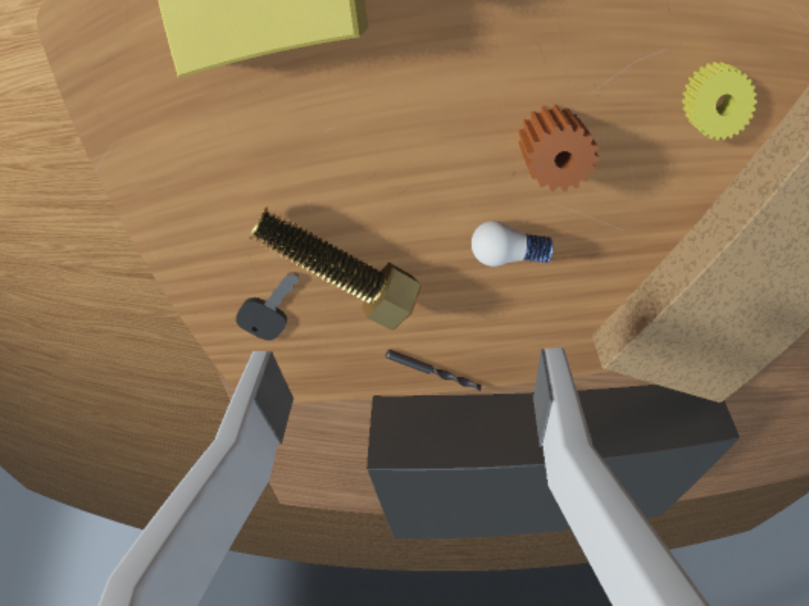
[request] I need to line up with the gear at pixel x=728, y=109. How far sideways (metres)? Tell me briefly.
[reply] Close to 0.125 m to the right.
[request] you're the gripper. is the bulb at pixel x=509, y=244 less than 0.037 m from your fingertips? Yes or no?
[reply] no
[request] Measure the sideways offset of the key at pixel x=266, y=312 from the jaws. In metres, please. Tell me briefly.
[reply] Something like 0.086 m to the left.
[request] If the gripper were to line up with the gear at pixel x=554, y=141, would it shift left or right? Tell me briefly.
[reply] Right, that's it.
[request] how far sideways is the spot at pixel x=402, y=519 from the tool tip
In metres, please. Tell me briefly.
[reply] Close to 0.032 m to the left.
[request] How far is the drill bit at pixel x=429, y=368 in front of your fingers, counting only the direction they point (metres)? Tell me briefly.
[reply] Estimated 0.085 m.
[request] How big is the sideways gap from the hand to the block at pixel x=266, y=9, and which way (metres)? Tell me briefly.
[reply] Looks like 0.042 m to the left.
[request] Give me the fingertip distance to the bolt at pixel x=344, y=270. In metres, please. Tell me briefly.
[reply] 0.077 m, roughly.
